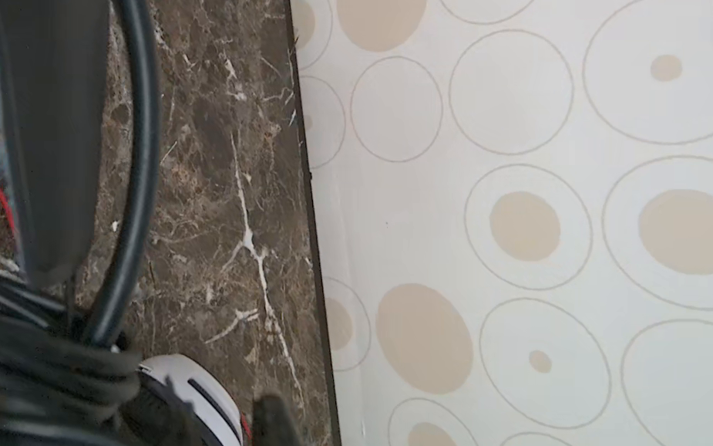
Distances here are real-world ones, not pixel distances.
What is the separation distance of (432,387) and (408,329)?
0.185 feet

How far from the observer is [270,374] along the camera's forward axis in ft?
1.777

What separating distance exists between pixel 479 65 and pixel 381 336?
29.0 centimetres

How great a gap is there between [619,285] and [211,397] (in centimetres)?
33.1

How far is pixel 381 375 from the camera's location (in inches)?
24.82

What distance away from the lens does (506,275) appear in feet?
1.757

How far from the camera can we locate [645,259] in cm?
47.4

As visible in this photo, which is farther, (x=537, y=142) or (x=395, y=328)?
(x=395, y=328)

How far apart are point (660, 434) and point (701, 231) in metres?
0.152

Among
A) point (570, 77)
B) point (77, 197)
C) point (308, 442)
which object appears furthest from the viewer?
point (308, 442)

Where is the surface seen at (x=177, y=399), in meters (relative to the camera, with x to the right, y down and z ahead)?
(-0.122, 0.110, 0.353)

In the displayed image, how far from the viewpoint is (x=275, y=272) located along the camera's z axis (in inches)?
21.59

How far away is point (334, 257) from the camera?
63.5 cm

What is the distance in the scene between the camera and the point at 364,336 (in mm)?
634

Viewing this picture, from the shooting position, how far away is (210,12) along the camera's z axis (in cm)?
46.6

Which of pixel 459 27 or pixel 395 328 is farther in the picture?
pixel 395 328

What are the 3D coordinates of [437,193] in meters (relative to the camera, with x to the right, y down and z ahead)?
(0.074, -0.031, 0.555)

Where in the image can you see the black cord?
[142, 89]
